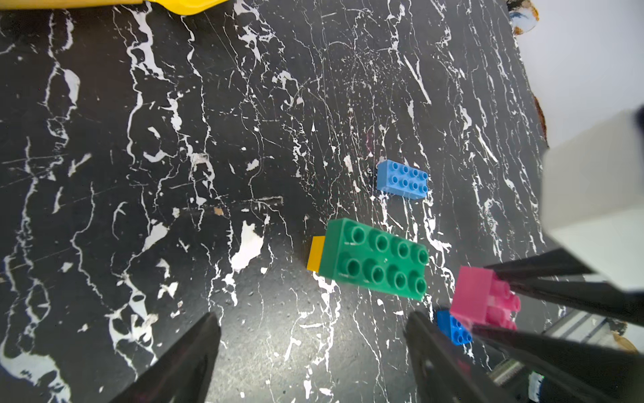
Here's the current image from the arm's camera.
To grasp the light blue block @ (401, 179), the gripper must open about 0.036 m.
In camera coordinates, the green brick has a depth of 0.125 m.
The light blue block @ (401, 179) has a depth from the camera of 0.273 m.
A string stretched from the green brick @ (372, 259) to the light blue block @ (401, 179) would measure 0.173 m.
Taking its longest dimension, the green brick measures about 0.065 m.
